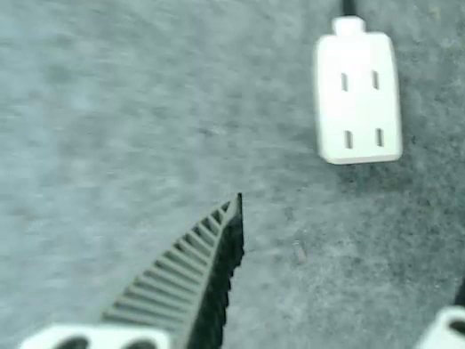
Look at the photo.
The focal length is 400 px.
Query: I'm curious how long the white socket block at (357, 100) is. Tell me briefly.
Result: It's 5.8 centimeters long.
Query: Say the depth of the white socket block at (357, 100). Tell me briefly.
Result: Approximately 15.3 centimeters.
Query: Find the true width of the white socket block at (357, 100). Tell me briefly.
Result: About 3.2 centimeters.
